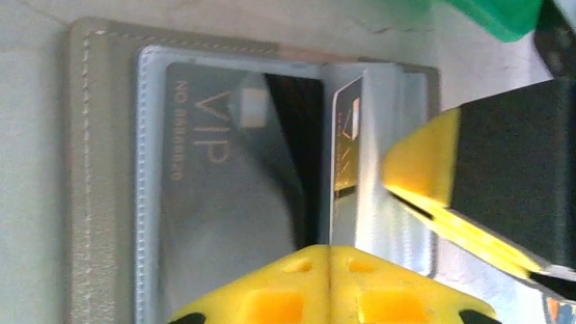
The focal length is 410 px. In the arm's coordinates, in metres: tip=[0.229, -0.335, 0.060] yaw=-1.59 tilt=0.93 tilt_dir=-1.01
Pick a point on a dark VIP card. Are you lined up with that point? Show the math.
Dark VIP card: pixel (223, 177)
Spot straight below the gripper: (242, 240)
Gap right in the image ≈ -0.005 m
Gap up in the image ≈ 0.019 m
Image right, in the arm's axes = (cos(yaw), sin(yaw)) = (cos(-1.59), sin(-1.59)) = (-0.019, -1.000)
Image up, in the arm's axes = (-sin(yaw), cos(yaw)) = (1.000, -0.019)
Move = gap right × image right + gap up × image up = -0.005 × (-0.019, -1.000) + 0.019 × (1.000, -0.019) = (0.019, 0.005) m
New position = tip + move = (0.229, -0.335) + (0.019, 0.005) = (0.248, -0.330) m
Length of the move = √(0.019² + 0.005²) = 0.01965 m
Lined up (within 0.02 m)? 0.01965 < 0.02, so yes
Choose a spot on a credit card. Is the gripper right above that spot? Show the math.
Credit card: pixel (350, 138)
Spot straight below the gripper: (242, 240)
Gap right in the image ≈ 0.040 m
Gap up in the image ≈ 0.027 m
Image right, in the arm's axes = (cos(yaw), sin(yaw)) = (cos(-1.59), sin(-1.59)) = (-0.019, -1.000)
Image up, in the arm's axes = (-sin(yaw), cos(yaw)) = (1.000, -0.019)
Move = gap right × image right + gap up × image up = 0.040 × (-0.019, -1.000) + 0.027 × (1.000, -0.019) = (0.026, -0.041) m
New position = tip + move = (0.229, -0.335) + (0.026, -0.041) = (0.255, -0.376) m
Length of the move = √(0.026² + (-0.041)²) = 0.049 m
Lined up (within 0.02 m)? 0.049 ≥ 0.02, so no
